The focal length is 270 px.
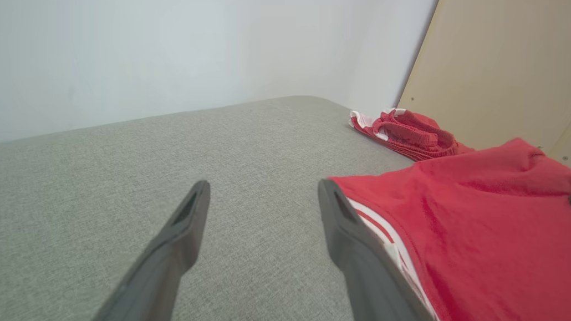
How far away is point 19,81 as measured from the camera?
38.4cm

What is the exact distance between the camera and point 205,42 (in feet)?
1.885

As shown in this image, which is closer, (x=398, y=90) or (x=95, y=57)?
(x=95, y=57)

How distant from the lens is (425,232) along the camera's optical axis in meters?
0.234

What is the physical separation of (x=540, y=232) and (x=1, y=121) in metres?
0.699

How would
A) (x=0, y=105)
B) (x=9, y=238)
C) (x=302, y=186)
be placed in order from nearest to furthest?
(x=9, y=238)
(x=302, y=186)
(x=0, y=105)

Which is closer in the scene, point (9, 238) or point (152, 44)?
point (9, 238)

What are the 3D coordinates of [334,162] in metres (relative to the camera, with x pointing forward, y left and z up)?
(0.344, -0.061, -0.003)

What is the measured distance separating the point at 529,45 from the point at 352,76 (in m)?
0.586

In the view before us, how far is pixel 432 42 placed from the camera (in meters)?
1.106

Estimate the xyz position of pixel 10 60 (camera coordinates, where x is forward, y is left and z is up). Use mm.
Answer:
(367, 417, 156)

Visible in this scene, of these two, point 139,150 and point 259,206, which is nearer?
point 259,206

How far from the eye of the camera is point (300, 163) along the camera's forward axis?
322mm

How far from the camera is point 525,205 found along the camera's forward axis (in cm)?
24.2

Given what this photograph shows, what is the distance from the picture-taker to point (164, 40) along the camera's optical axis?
516mm

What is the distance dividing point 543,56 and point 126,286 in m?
1.293

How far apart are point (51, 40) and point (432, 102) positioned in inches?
49.34

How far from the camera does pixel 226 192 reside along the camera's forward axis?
249 mm

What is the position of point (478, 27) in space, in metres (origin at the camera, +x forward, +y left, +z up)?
(1.010, -0.679, 0.468)

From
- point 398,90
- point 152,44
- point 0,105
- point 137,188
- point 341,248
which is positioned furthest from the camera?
point 398,90

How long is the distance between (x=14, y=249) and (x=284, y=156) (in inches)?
10.24

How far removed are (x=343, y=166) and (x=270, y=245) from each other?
0.166 meters

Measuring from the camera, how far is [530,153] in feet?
0.852
